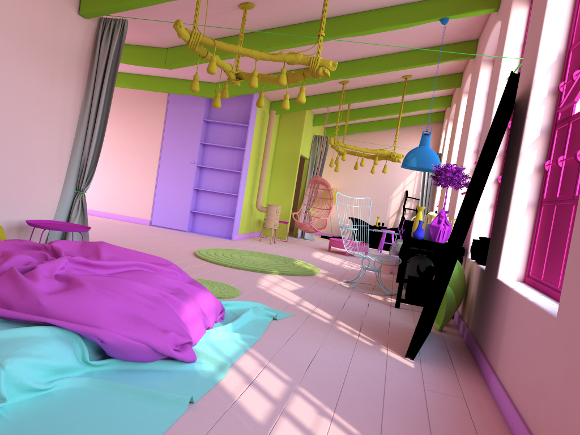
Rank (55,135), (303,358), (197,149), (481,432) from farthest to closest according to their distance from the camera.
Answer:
(197,149)
(55,135)
(303,358)
(481,432)

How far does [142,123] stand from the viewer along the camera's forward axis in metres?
10.5

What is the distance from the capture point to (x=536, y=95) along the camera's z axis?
3811 millimetres

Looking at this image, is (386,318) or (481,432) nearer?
(481,432)

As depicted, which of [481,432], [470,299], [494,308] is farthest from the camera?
[470,299]

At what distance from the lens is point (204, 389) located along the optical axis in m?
2.67

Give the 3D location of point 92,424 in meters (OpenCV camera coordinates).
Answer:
(-0.84, 0.85, 2.13)

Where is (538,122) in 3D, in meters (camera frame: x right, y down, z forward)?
(1.89, -0.77, 3.81)

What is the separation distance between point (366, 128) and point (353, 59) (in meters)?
6.10

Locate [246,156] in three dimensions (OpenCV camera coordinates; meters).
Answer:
(-0.88, -1.34, 10.12)

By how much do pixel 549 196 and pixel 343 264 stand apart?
5.65 meters

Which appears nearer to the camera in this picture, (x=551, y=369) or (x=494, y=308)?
(x=551, y=369)

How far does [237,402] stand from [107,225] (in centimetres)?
765

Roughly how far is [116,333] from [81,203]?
357 centimetres

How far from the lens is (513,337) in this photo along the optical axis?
3.13 metres

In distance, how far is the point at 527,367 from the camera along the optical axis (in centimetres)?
274

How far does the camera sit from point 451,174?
18.6 feet

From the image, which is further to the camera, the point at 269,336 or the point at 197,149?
the point at 197,149

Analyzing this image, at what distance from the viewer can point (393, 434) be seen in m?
2.50

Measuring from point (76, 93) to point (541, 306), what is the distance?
16.6 feet

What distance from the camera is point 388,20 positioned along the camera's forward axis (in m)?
6.67

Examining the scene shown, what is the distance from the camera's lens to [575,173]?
10.4 ft

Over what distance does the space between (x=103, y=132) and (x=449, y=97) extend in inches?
360
